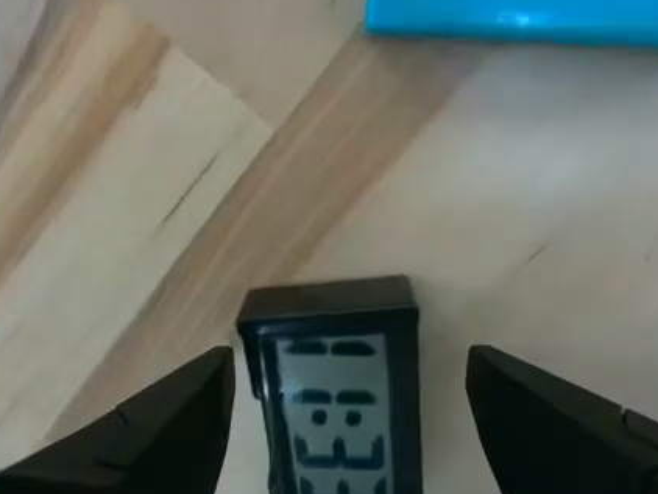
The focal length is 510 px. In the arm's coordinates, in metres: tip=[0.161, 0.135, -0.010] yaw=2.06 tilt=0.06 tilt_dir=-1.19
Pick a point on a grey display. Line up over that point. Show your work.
Grey display: at (343, 416)
Where the gripper would land: (355, 363)
Gap right in the picture ≈ -0.003 m
Gap up in the picture ≈ -0.001 m
Picture right, in the arm's axes = (cos(yaw), sin(yaw)) = (cos(2.06), sin(2.06)) = (-0.470, 0.883)
Picture up, in the arm's axes = (-sin(yaw), cos(yaw)) = (-0.883, -0.470)
Move = gap right × picture right + gap up × picture up = -0.003 × (-0.470, 0.883) + (-0.001) × (-0.883, -0.470) = (0.002, -0.002) m
New position = tip + move = (0.161, 0.135) + (0.002, -0.002) = (0.163, 0.133) m
Length of the move = √(0.002² + (-0.002)²) = 0.003 m
Lined up before moving (within 0.02 m)? 0.003 < 0.02, so yes
